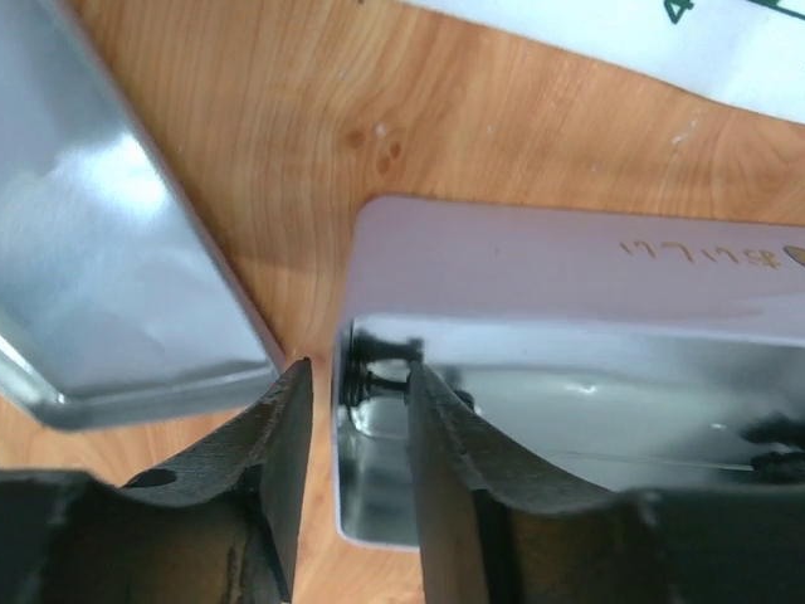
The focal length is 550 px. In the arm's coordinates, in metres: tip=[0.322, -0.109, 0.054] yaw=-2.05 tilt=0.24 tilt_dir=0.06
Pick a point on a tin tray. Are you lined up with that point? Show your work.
Tin tray: pixel (9, 214)
Where the gripper would land: (360, 371)
Offset right in the image ≈ -0.117 m
Offset up in the image ≈ 0.020 m
Image right, in the arm's axes = (cos(yaw), sin(yaw)) = (cos(-2.05), sin(-2.05)) = (-0.461, -0.887)
Image up, in the arm's axes = (-sin(yaw), cos(yaw)) = (0.887, -0.461)
Move = offset right × image right + offset up × image up = -0.117 × (-0.461, -0.887) + 0.020 × (0.887, -0.461) = (0.072, 0.095) m
Goal = tip + move = (0.322, -0.109) + (0.072, 0.095) = (0.394, -0.014) m
Distance to move = √(0.072² + 0.095²) = 0.119 m
Lined up (within 0.02 m)? 0.119 ≥ 0.02, so no
